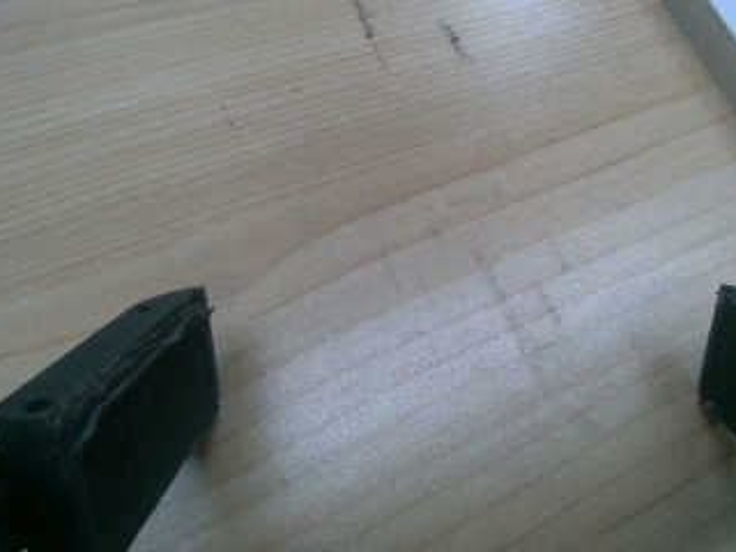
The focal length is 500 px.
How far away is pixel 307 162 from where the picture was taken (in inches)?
4.79

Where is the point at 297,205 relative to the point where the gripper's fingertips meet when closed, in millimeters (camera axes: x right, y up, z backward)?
(-35, 23, -5)

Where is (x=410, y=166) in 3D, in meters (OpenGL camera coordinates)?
(0.010, 0.026, -0.119)

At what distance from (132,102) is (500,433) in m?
0.121

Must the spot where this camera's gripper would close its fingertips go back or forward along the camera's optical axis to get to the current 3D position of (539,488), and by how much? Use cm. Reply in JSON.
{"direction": "back", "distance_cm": 2.3}

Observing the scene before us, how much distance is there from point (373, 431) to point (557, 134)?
8.3 centimetres

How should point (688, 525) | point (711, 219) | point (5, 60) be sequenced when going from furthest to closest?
point (5, 60) > point (711, 219) > point (688, 525)

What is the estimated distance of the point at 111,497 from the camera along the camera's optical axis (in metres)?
0.063

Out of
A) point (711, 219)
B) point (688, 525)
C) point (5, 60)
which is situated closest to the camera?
point (688, 525)

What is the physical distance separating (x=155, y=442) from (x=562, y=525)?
6.9 cm

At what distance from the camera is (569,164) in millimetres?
116

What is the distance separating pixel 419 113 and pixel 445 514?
0.300ft

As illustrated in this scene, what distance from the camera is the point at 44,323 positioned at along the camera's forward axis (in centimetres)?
11.0

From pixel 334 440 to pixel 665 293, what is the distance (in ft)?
0.246

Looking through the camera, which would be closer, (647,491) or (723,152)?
(647,491)

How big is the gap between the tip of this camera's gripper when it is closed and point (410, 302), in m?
0.011

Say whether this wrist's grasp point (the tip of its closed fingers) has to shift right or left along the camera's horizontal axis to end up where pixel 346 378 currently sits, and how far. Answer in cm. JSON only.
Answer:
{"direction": "left", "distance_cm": 2.3}

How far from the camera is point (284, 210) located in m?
0.117

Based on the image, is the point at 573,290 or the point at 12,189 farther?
the point at 12,189

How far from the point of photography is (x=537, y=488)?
0.089m

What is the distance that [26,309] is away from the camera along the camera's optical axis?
0.111 meters

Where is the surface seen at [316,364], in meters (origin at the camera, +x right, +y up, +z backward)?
(-0.010, -0.018, -0.101)

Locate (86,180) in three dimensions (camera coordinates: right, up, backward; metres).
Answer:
(-0.067, 0.023, -0.124)

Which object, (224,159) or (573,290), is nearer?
(573,290)

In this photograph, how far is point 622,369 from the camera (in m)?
0.096

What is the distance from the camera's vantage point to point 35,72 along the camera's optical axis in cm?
14.0

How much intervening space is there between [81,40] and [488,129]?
11.6 centimetres
